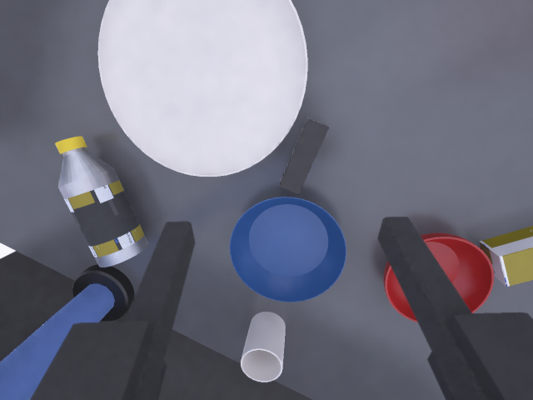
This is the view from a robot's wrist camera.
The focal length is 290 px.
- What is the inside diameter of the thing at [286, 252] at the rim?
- Approximately 14 centimetres.
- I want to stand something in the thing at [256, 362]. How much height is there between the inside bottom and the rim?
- Approximately 6 centimetres.
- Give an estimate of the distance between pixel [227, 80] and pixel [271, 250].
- Approximately 22 centimetres.
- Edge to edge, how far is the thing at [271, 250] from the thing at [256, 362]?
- Approximately 5 centimetres.
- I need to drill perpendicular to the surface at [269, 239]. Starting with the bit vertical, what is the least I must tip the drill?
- Approximately 0 deg.
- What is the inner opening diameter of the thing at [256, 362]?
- Approximately 5 centimetres.
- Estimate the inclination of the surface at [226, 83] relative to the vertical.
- Approximately 90 deg.
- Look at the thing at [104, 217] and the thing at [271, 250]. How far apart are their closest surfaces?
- Approximately 12 centimetres.
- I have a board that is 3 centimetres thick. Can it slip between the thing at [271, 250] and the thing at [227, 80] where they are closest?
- Yes.
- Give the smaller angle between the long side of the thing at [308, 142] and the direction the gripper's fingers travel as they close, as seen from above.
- Approximately 67 deg.
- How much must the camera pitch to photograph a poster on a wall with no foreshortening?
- Approximately 71 deg.
